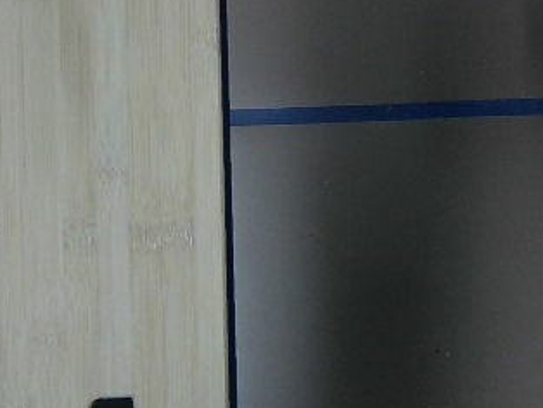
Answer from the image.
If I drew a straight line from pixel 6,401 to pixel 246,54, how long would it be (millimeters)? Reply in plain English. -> distance from pixel 6,401 to pixel 246,54 is roughly 252 millimeters
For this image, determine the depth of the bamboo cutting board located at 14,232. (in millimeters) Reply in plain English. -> In this image, the depth of the bamboo cutting board located at 14,232 is roughly 485 millimeters.
